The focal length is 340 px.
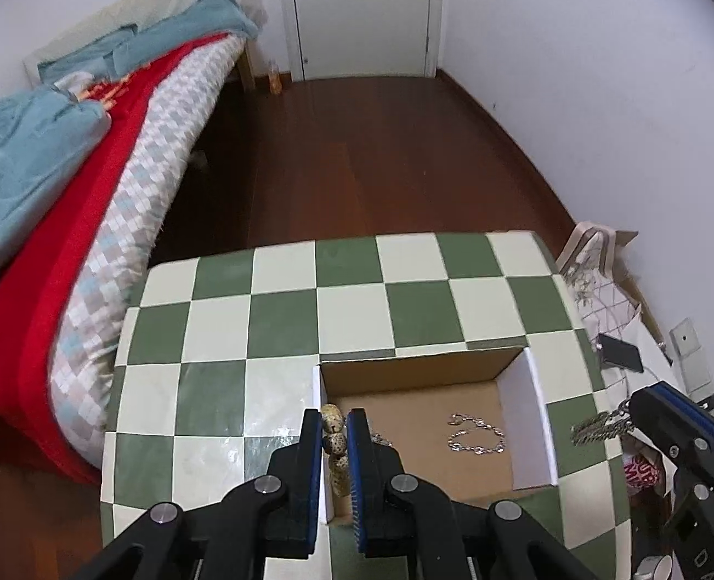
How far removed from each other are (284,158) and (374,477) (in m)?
1.382

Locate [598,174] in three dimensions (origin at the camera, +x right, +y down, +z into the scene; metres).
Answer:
(0.769, -0.393, 0.827)

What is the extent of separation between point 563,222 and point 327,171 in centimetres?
89.9

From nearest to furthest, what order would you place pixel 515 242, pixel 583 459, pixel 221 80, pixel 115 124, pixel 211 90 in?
pixel 583 459
pixel 515 242
pixel 115 124
pixel 211 90
pixel 221 80

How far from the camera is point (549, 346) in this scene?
1.092 ft

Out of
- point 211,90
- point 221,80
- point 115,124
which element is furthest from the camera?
point 221,80

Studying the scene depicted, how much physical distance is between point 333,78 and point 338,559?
2.300 m

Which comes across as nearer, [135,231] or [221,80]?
[135,231]

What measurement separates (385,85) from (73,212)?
1.876 metres

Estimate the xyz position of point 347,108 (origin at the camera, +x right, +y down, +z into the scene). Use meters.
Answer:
(-0.030, -0.945, 1.564)

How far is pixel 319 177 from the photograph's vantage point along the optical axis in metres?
1.200

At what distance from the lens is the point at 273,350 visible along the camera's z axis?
32.8 cm

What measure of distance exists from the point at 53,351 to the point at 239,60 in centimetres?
197.2

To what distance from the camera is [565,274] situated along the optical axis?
0.672 metres

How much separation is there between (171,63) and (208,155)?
494mm

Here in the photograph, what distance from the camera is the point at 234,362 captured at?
0.319 metres

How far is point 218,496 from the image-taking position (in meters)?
0.241

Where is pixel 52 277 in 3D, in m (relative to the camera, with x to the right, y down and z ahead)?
(-0.425, -0.034, 0.331)

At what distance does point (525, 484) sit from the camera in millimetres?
228

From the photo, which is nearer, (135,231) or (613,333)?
(135,231)

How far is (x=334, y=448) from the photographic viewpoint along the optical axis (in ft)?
0.379

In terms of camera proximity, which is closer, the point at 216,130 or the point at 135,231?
the point at 135,231

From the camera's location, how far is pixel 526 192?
120.9 cm
